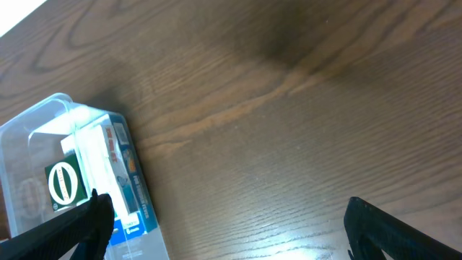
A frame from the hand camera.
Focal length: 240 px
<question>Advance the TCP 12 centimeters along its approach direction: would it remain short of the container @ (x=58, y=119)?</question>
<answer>Yes.</answer>
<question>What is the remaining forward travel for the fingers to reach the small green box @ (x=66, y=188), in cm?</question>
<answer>17.2 centimeters.</answer>
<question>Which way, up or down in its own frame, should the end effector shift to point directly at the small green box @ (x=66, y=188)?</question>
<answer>Down.</answer>
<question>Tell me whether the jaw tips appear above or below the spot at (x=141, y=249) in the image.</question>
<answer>Above.</answer>
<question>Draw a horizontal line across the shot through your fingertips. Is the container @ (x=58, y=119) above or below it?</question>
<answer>Above.</answer>
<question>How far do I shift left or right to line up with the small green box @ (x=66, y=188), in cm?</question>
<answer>Left by 21.4 centimeters.</answer>
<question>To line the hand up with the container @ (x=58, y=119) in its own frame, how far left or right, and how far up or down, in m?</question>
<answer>Left by 0.223 meters and down by 0.043 meters.</answer>
